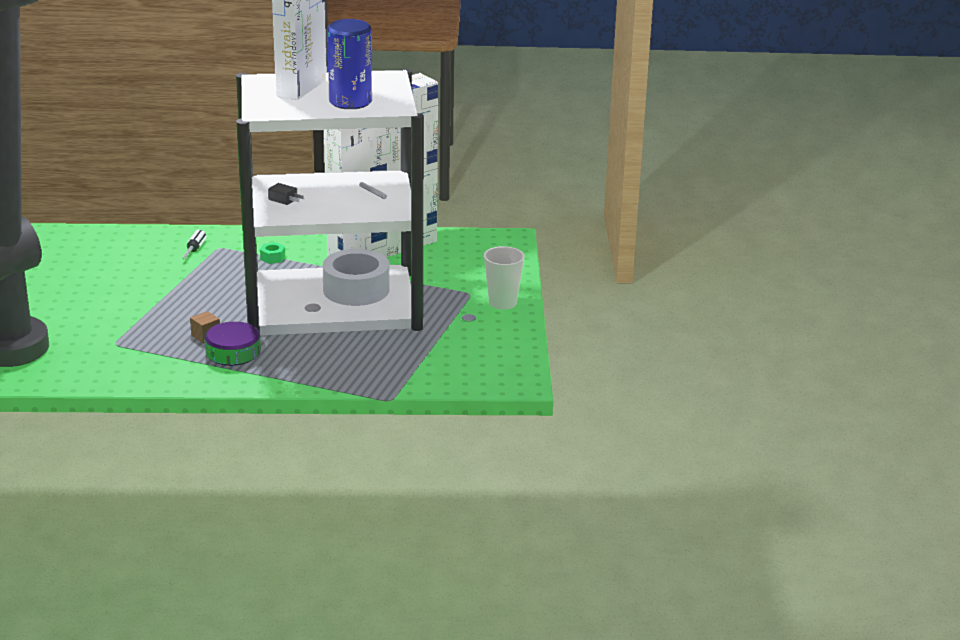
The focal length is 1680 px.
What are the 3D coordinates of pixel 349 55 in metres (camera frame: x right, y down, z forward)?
(-0.192, -0.390, 2.479)

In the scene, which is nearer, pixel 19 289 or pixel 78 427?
pixel 19 289

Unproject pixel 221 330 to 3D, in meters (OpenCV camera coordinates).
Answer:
(-0.399, 0.016, 2.599)

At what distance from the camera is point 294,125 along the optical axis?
98.16 inches

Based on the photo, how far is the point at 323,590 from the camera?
3126 millimetres

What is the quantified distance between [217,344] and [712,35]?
346.7cm

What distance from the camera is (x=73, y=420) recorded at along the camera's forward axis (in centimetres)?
361.5

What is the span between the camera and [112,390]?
2.510 meters

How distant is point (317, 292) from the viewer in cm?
274.9

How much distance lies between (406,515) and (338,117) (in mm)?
1087

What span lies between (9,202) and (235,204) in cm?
173.1

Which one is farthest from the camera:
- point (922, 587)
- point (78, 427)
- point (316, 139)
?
point (316, 139)

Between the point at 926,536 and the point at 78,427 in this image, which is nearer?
the point at 926,536

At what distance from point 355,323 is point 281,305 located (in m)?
0.131

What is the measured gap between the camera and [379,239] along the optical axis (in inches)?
113.15

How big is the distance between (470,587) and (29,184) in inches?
66.55

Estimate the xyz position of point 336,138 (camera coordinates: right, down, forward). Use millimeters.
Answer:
(-234, -296, 2746)

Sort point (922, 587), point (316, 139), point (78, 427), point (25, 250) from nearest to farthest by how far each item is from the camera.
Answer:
point (25, 250), point (922, 587), point (78, 427), point (316, 139)

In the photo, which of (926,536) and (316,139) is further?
(316,139)

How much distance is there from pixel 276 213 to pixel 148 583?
2.933 feet

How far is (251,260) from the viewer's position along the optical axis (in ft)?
8.471

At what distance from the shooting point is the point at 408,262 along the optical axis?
2.830 m

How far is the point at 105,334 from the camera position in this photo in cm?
265.5
